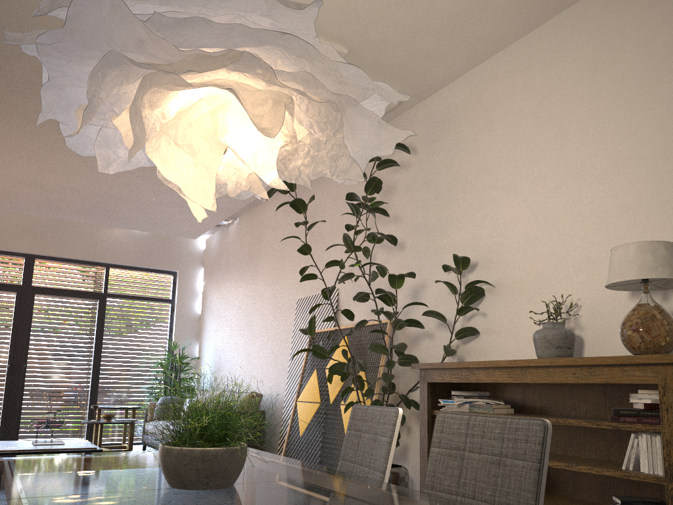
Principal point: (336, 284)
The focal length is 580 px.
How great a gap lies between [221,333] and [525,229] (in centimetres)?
607

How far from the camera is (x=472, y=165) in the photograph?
4.59 metres

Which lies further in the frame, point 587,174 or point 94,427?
point 94,427

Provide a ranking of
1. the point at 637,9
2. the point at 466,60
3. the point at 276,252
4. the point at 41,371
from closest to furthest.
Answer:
1. the point at 637,9
2. the point at 466,60
3. the point at 276,252
4. the point at 41,371

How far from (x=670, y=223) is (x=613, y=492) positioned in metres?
1.52

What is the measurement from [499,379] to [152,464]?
2.27m

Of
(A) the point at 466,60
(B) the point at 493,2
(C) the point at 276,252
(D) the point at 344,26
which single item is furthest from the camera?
(C) the point at 276,252

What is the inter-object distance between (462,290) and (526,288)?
630 millimetres

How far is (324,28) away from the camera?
422 centimetres

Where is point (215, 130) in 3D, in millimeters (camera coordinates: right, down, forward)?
(-322, -409, 1548)

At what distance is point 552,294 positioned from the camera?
12.4 ft

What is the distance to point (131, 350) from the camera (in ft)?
31.6

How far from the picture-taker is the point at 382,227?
5.59 meters

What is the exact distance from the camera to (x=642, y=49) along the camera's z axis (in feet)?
11.2

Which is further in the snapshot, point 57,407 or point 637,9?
point 57,407

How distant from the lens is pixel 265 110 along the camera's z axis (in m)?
1.47

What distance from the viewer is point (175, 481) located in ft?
4.92

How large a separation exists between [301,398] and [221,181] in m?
4.47

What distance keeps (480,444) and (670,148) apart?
2.46 metres

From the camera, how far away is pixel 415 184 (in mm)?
5200

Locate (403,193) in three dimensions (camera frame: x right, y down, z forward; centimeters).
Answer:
(62, -83, 534)

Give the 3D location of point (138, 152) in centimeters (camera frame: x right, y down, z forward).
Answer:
(-67, -44, 196)

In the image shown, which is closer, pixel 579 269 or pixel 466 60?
pixel 579 269
